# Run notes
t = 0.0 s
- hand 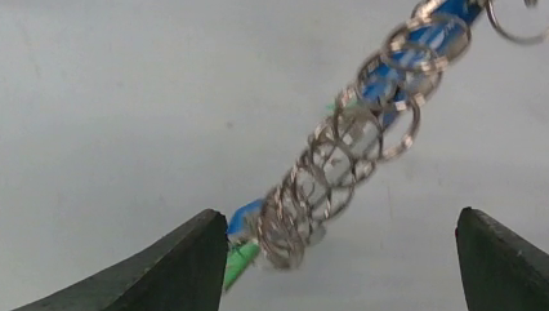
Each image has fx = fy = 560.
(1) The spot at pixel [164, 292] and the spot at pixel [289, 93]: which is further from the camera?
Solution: The spot at pixel [289, 93].
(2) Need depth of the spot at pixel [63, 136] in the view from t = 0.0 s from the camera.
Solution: 32.8cm.
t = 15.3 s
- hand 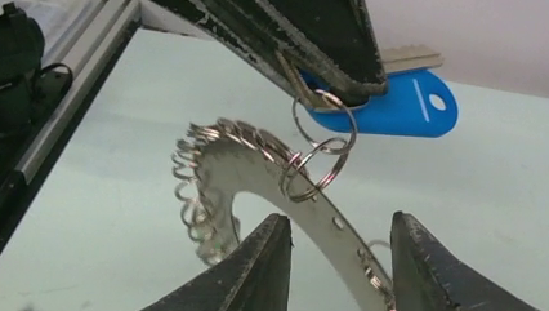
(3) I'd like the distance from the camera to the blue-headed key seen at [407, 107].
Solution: 14.2cm.
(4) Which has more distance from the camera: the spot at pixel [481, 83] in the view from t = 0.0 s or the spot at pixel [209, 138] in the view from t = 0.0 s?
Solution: The spot at pixel [481, 83] in the view from t = 0.0 s.
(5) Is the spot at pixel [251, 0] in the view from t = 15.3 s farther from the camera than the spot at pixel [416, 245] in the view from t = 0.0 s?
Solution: No.
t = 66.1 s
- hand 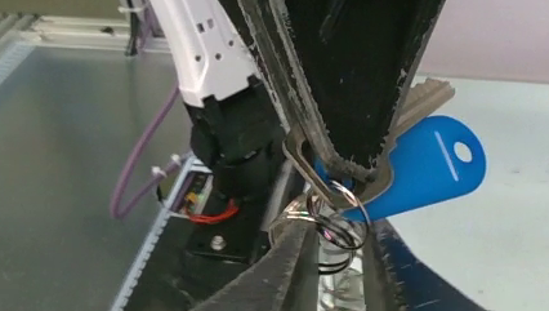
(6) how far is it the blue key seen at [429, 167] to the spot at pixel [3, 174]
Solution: 69.3cm.
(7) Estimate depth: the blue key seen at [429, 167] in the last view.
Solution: 13.0cm.
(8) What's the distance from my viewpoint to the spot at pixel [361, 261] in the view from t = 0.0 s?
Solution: 36.0cm.
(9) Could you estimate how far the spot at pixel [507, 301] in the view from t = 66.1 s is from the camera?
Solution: 50.2cm.
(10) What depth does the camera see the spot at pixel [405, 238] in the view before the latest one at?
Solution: 11.8cm.
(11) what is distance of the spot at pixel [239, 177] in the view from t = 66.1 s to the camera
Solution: 59.4cm.
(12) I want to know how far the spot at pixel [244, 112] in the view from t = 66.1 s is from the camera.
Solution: 54.0cm.
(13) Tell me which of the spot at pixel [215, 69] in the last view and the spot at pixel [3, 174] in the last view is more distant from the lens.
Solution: The spot at pixel [3, 174] in the last view.
